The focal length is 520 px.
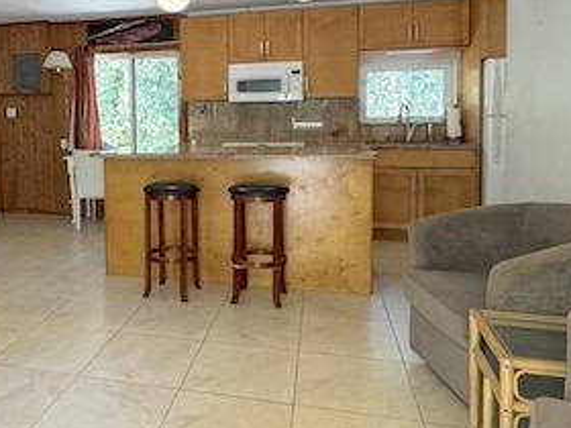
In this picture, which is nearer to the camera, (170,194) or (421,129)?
(170,194)

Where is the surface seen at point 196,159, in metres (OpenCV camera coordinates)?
(-0.68, -0.41, 3.73)

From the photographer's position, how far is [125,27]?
564 centimetres

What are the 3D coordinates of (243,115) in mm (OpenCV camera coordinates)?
(-523, -1146, 5775)

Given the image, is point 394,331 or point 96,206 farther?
point 96,206

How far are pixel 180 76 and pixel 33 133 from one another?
2.15m

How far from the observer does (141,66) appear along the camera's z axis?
5.92 metres

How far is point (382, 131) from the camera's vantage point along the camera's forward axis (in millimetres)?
5741

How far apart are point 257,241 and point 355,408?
167 centimetres

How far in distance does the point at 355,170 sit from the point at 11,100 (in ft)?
15.2

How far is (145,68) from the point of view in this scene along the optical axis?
233 inches

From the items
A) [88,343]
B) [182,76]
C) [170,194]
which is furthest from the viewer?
[182,76]

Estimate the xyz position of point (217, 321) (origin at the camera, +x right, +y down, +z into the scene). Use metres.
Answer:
(-0.46, 0.64, 3.28)

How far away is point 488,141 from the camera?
16.6ft

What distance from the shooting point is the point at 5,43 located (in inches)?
222

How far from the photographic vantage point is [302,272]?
391cm

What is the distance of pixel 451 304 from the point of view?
2.43 metres

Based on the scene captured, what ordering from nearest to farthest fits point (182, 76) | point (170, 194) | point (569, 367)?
point (569, 367) → point (170, 194) → point (182, 76)

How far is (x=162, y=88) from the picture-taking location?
19.6 ft

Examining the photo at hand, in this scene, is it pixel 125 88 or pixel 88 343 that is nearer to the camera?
pixel 88 343

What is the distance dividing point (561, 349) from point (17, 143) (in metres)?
5.99

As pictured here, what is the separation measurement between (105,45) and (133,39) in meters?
0.37

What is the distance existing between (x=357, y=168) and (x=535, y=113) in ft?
3.49
